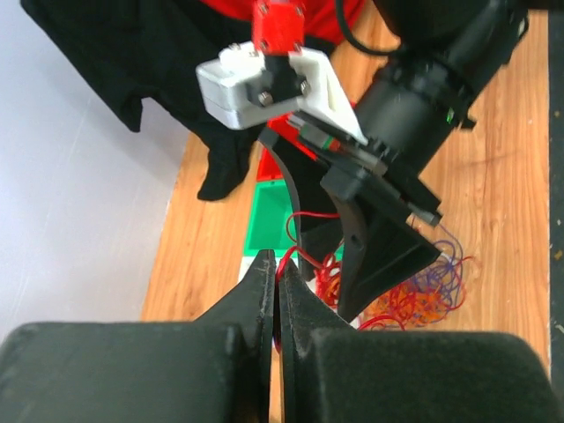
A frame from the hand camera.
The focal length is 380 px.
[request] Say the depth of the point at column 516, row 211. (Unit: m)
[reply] 0.458 metres
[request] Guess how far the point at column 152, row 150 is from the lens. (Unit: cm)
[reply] 82.3 centimetres
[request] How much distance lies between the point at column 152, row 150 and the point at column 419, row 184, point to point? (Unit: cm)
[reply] 71.9 centimetres
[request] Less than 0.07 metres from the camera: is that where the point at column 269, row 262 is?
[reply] no
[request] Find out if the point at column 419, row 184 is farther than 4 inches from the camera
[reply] yes
